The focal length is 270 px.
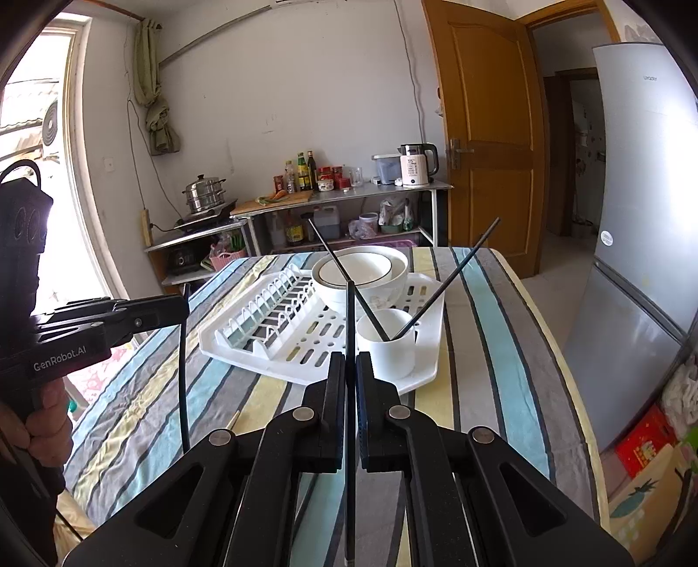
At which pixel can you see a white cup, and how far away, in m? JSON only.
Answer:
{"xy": [388, 358], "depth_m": 0.284}

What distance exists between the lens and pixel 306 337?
403 millimetres

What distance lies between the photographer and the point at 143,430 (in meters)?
0.258

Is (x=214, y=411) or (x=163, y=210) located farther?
(x=163, y=210)

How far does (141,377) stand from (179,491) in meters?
0.452

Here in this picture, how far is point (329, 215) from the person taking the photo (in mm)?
1643

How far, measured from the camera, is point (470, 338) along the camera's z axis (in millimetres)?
356

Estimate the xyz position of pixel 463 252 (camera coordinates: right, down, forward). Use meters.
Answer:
(0.279, -0.096, 0.598)

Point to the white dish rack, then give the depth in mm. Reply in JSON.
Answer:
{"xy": [279, 371], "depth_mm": 339}

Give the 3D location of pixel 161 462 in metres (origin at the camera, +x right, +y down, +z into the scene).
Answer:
(-0.227, 0.207, 0.220)

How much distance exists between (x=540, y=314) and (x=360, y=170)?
1.435m

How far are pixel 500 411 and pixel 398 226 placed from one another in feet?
5.135

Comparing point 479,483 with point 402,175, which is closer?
point 479,483

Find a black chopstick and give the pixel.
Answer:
(350, 305)

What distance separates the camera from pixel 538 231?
1526mm

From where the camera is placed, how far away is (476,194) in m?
1.396

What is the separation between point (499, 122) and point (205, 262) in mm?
1968

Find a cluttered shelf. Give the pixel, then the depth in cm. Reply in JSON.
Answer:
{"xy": [340, 196], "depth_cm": 130.1}

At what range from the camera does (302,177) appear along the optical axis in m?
1.599

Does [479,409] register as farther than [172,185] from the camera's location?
No

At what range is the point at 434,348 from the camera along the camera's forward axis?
0.329 metres
